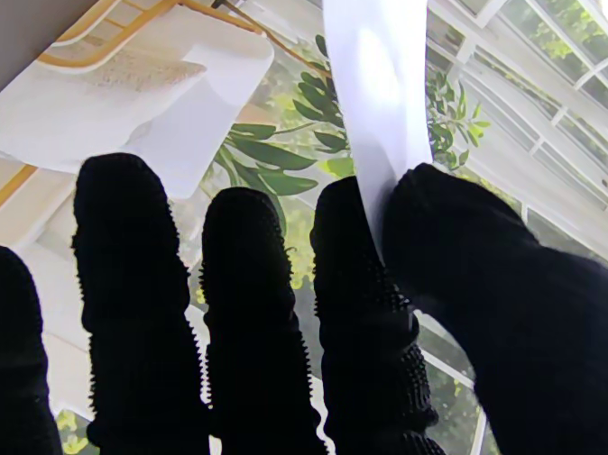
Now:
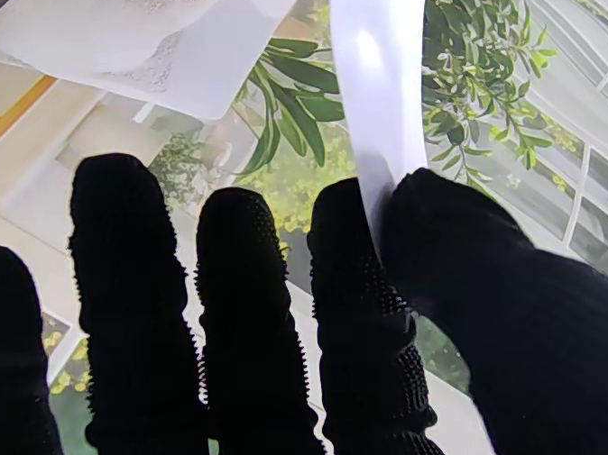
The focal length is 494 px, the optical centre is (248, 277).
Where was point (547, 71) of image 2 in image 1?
[483, 140]
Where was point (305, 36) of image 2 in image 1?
[264, 120]
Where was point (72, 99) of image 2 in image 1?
[51, 186]
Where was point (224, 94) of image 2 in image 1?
[192, 174]
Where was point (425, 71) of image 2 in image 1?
hidden
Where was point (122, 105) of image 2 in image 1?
hidden
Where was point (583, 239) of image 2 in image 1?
hidden
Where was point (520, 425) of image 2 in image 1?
on the gripper
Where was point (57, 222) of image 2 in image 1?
hidden
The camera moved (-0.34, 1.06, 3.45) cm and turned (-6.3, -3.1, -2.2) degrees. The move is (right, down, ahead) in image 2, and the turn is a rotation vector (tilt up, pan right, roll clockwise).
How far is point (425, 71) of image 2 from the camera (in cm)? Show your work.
In image 1: hidden, so can't triangulate
Estimated depth ≈ 61.1 cm
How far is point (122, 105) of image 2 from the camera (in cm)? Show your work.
In image 1: hidden, so can't triangulate
Estimated depth ≈ 45.2 cm
